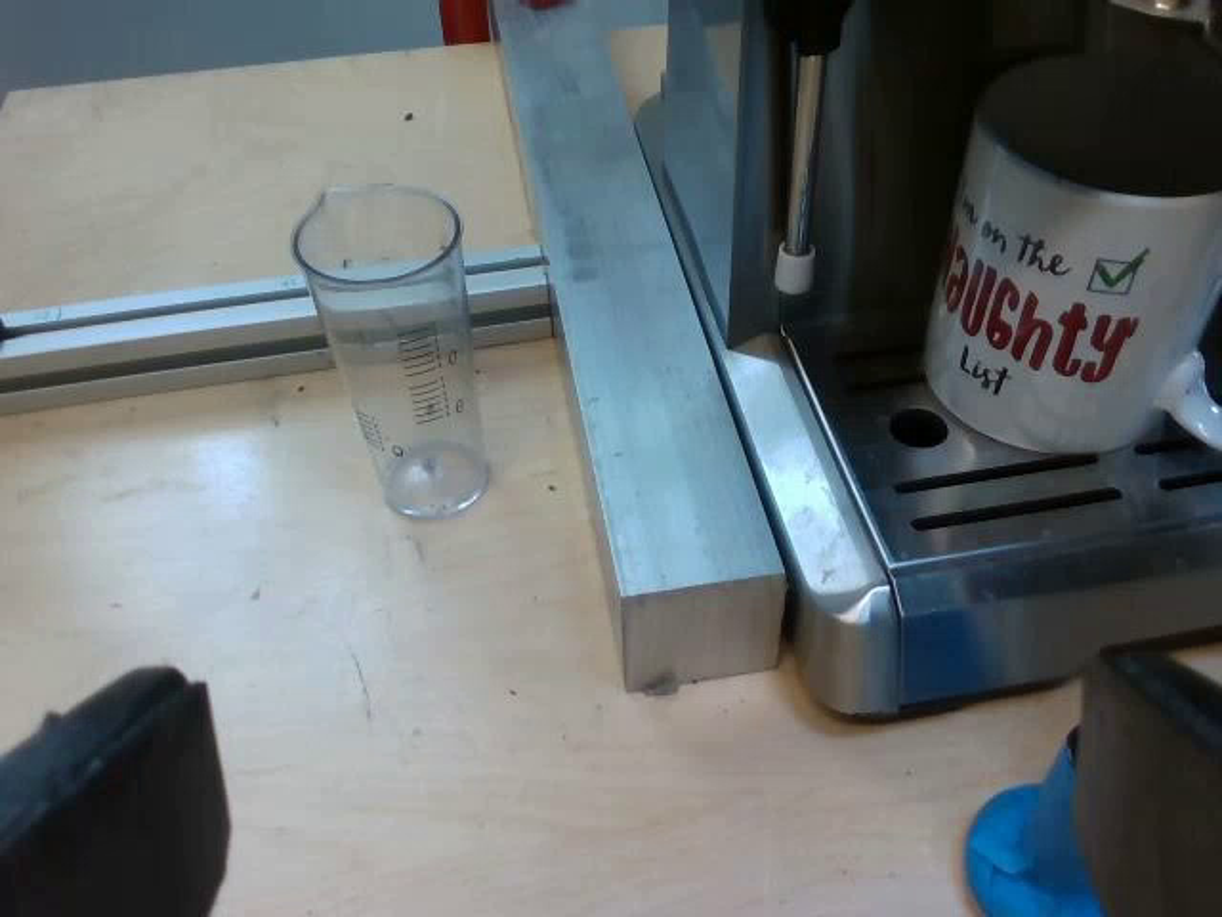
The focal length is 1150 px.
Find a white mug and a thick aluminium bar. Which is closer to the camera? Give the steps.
White mug: at (1070, 249), depth ≈ 31.0 cm
Thick aluminium bar: at (631, 384), depth ≈ 40.2 cm
Comparison: 31.0 < 40.2
Closer to the camera: white mug
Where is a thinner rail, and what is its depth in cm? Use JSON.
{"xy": [193, 325], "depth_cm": 45.9}
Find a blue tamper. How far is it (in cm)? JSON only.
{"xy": [1016, 860], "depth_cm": 31.7}
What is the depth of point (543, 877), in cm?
33.6
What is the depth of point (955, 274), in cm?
34.9
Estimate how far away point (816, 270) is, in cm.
39.0
